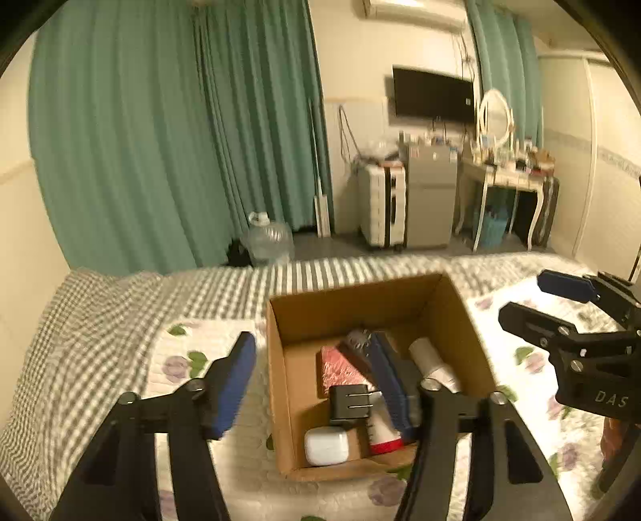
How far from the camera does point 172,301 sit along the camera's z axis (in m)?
0.433

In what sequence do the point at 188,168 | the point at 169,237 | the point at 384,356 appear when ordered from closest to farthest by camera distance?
the point at 384,356
the point at 169,237
the point at 188,168

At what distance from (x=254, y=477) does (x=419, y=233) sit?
178.9 cm

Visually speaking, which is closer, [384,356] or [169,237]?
[384,356]

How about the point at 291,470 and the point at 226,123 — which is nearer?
the point at 291,470

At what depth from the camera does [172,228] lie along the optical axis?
1.222m

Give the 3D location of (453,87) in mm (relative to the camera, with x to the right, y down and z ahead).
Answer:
(1127, -1475, 1283)

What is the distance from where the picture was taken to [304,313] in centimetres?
29.7

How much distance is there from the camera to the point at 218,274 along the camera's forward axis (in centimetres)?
50.2

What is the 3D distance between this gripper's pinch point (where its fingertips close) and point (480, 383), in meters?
0.190

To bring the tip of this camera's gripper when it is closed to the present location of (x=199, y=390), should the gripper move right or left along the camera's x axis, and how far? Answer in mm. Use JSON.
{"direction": "left", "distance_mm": 37}

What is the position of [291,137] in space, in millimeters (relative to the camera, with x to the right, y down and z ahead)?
(-161, -1107, 1789)

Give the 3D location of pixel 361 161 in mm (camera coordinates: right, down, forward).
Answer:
(380, -847, 1700)

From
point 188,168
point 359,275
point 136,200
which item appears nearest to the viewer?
point 359,275

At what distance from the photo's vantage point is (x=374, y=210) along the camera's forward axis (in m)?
1.584

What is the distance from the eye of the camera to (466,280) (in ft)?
1.381

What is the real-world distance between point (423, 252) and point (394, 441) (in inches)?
69.29

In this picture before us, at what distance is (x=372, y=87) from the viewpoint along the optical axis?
1456mm

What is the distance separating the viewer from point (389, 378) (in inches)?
3.39

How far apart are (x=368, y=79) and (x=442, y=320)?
194.8 cm

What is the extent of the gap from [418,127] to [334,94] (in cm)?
71.2

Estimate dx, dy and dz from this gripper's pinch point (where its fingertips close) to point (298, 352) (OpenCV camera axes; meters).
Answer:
(-0.018, 0.074, 0.200)

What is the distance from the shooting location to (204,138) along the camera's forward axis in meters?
1.561

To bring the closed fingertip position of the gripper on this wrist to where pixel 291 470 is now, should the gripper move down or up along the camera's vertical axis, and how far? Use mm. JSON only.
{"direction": "down", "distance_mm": 136}

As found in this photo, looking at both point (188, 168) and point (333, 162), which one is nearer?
point (188, 168)

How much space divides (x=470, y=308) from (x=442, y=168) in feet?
4.778

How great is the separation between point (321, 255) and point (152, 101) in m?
1.614
